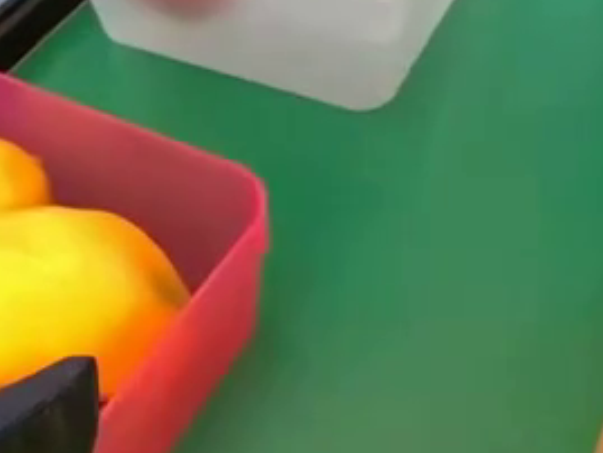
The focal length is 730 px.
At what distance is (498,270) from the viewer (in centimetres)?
30.0

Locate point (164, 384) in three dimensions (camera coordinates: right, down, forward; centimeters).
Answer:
(-4.2, 4.8, 21.8)

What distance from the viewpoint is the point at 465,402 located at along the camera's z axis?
0.861 feet

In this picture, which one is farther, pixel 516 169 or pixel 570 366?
pixel 516 169

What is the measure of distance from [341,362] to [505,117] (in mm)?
158

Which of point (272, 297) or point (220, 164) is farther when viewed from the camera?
point (272, 297)

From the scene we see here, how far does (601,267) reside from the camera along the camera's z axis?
0.299 meters

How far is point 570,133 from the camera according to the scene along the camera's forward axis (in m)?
0.350

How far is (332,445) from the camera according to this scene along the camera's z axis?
254 millimetres

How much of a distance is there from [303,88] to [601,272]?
16.3 cm

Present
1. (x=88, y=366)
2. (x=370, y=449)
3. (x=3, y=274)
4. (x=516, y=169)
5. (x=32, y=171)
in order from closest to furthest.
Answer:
1. (x=88, y=366)
2. (x=3, y=274)
3. (x=370, y=449)
4. (x=32, y=171)
5. (x=516, y=169)

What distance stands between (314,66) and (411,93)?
2.20 inches

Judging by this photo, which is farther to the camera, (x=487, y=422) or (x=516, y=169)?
(x=516, y=169)

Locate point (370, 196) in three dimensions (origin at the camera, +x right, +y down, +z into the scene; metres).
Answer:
(0.031, -0.013, 0.329)

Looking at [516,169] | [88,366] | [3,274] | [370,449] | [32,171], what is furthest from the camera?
[516,169]

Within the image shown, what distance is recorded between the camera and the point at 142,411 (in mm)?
211

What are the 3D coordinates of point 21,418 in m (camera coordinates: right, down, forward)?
(-0.032, 0.022, 0.081)

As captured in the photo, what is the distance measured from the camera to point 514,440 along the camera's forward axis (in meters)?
0.253

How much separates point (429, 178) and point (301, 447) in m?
0.141

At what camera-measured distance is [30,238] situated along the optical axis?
23.3cm

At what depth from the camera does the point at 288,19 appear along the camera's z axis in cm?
33.2

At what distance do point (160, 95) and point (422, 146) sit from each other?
5.42 inches

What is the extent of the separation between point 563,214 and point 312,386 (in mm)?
137
